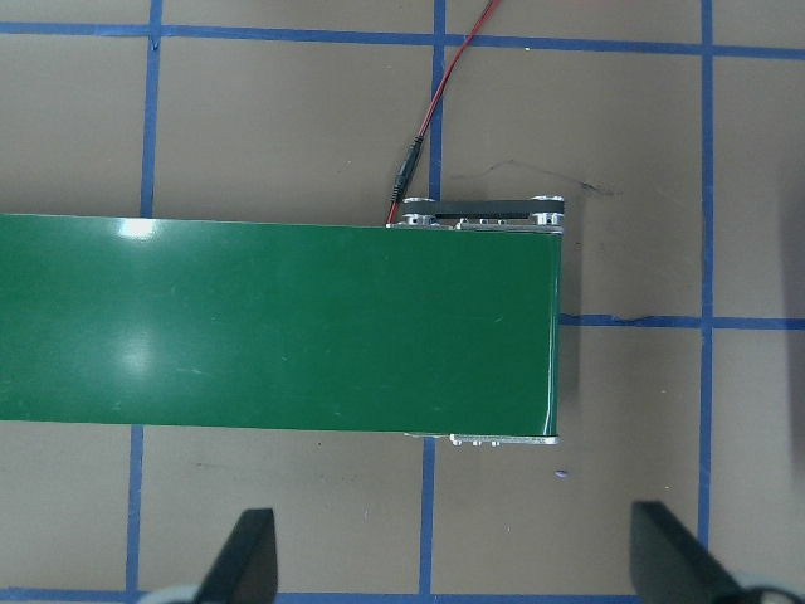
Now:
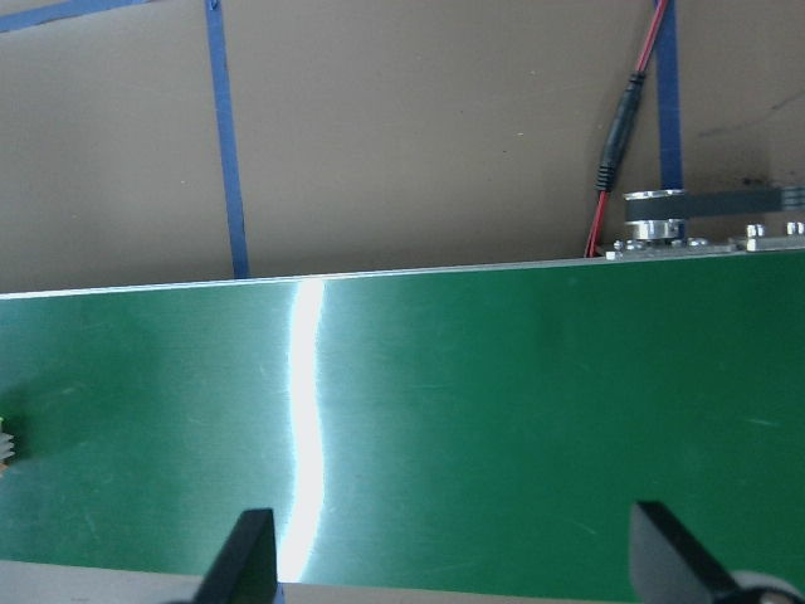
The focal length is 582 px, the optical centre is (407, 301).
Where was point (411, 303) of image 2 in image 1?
[269, 242]
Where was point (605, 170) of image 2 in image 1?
[397, 189]
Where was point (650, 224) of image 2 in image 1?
[414, 217]
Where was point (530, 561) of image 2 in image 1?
[326, 407]
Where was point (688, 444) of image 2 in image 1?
[421, 335]
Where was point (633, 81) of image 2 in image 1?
[416, 140]
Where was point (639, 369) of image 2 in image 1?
[398, 290]
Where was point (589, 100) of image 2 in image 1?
[391, 148]
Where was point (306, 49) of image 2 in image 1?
[216, 87]
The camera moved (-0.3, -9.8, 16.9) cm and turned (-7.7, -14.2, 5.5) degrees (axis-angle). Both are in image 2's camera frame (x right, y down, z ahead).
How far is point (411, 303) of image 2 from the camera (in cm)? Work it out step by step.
Same point in image 1: (269, 242)
Lens distortion: small
Corrected for the turn = (269, 242) rotated by (7.7, 14.2, -5.5) degrees = (406, 171)
Shift in y = 171 - 303 = -132 px
Pixels from centre = 171 - 301 = -130 px
Depth = (focal length * move down - pixels from centre * move ahead) / shift = (582 * (-9.8) - (-130) * 16.9) / (-132) = (-5703.6 - (-2197)) / (-132) = -3506.6 / (-132) = 26.6 cm
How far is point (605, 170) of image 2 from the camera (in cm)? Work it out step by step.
Same point in image 1: (397, 189)
Lens distortion: small
Corrected for the turn = (397, 189) rotated by (7.7, 14.2, -5.5) degrees = (531, 95)
Shift in y = 95 - 170 = -75 px
Pixels from centre = 95 - 301 = -206 px
Depth = (focal length * move down - pixels from centre * move ahead) / shift = (582 * (-9.8) - (-206) * 16.9) / (-75) = (-5703.6 - (-3481.4)) / (-75) = -2222.2 / (-75) = 29.6 cm
